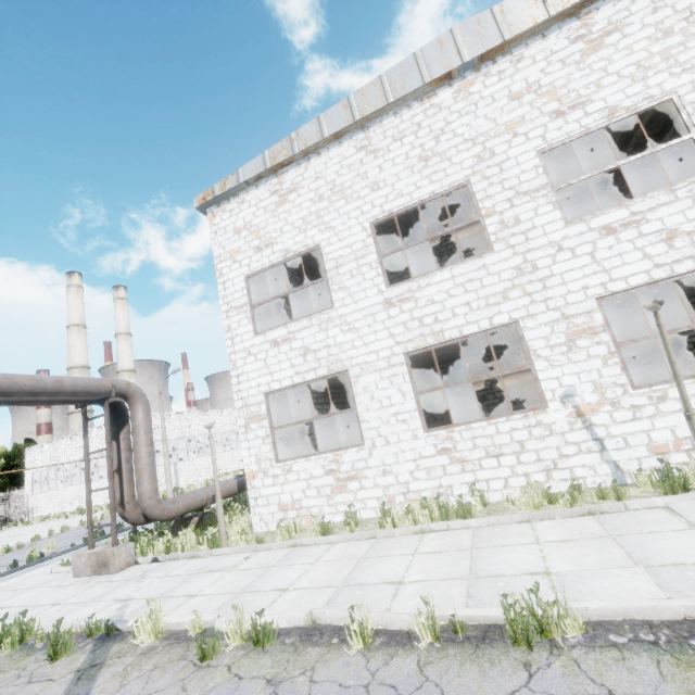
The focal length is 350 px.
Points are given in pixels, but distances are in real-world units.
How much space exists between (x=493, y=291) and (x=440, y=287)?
4.26 feet

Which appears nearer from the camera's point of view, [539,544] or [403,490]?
[539,544]

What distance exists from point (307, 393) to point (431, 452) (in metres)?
7.52

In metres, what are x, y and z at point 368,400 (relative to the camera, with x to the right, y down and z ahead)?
(0.57, 1.43, 9.43)

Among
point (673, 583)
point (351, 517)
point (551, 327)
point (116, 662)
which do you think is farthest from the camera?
point (351, 517)

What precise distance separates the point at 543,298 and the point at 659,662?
22.5 feet

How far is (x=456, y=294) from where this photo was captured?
8922 millimetres

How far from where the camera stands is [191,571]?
25.9 feet

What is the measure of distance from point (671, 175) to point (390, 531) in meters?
19.3

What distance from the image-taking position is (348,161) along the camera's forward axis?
1065 cm

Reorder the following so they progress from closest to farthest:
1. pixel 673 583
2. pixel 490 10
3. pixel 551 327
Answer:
1. pixel 673 583
2. pixel 551 327
3. pixel 490 10

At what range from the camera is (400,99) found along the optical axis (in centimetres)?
1000

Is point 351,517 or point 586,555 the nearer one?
point 586,555

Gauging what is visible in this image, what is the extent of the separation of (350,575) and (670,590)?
164 inches

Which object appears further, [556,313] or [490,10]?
[490,10]

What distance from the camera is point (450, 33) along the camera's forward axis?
9609 millimetres

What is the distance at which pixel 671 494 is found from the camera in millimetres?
6051

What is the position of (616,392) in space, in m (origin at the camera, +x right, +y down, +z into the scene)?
(5.74, 0.96, 7.42)

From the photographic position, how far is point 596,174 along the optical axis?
8.14 metres

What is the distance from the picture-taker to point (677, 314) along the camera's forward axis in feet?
47.9

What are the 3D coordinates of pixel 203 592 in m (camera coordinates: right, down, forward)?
(-2.69, 4.58, 6.50)

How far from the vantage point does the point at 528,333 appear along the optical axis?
26.9ft

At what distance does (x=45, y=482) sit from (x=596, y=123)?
55.9 m
